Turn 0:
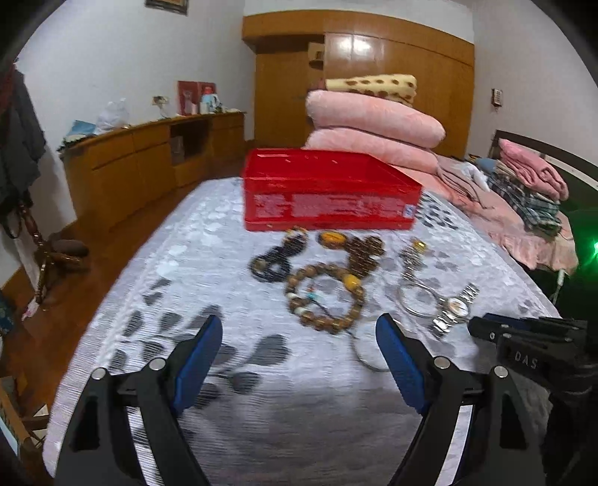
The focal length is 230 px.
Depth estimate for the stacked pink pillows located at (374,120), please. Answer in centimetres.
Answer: roughly 83.4 cm
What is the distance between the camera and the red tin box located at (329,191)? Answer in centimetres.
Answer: roughly 26.3 cm
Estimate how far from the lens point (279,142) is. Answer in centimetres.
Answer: roughly 366.8 cm
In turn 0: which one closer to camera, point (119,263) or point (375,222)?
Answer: point (375,222)
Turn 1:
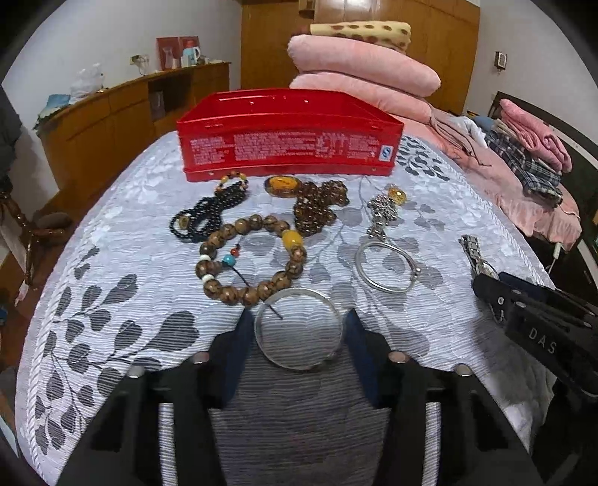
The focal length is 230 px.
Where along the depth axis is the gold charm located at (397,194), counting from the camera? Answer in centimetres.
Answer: roughly 21.8 cm
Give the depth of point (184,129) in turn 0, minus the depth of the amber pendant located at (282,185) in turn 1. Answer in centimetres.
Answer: 159.4 cm
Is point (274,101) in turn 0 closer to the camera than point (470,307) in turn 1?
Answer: no
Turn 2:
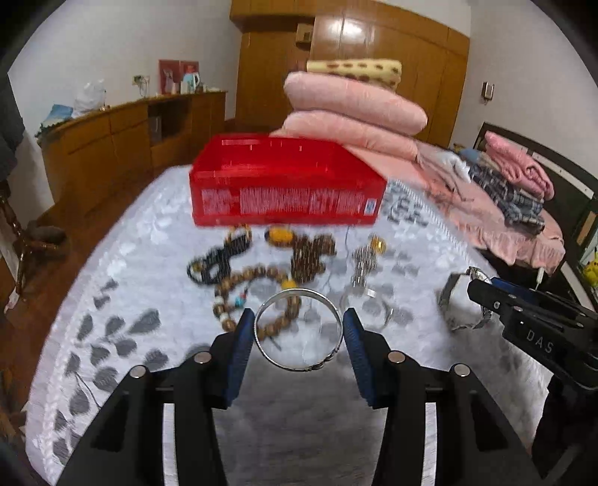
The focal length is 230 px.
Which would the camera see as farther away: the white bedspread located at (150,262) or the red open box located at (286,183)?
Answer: the red open box
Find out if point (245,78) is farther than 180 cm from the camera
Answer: yes
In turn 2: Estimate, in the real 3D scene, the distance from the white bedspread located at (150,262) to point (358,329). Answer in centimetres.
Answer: roughly 21.1 cm
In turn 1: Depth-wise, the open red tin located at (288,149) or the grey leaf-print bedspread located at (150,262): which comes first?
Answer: the grey leaf-print bedspread
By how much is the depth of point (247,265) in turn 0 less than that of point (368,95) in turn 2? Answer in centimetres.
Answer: 53.5 cm
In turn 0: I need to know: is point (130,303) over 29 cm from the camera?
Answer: no
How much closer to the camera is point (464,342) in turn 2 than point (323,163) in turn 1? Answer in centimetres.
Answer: 6.0 cm
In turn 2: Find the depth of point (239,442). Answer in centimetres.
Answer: roughly 10.0 cm
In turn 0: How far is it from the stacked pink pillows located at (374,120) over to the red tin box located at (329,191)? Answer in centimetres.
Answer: roughly 81.6 cm
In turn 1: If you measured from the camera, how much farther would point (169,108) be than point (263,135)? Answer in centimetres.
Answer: roughly 132.8 cm
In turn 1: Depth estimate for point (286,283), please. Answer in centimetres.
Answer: roughly 13.6 cm
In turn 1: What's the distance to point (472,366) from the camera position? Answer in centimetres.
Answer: roughly 10.3 cm
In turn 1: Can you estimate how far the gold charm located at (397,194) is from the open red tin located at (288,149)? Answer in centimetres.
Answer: roughly 12.1 cm
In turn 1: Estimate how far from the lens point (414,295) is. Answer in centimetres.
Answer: roughly 14.1 cm
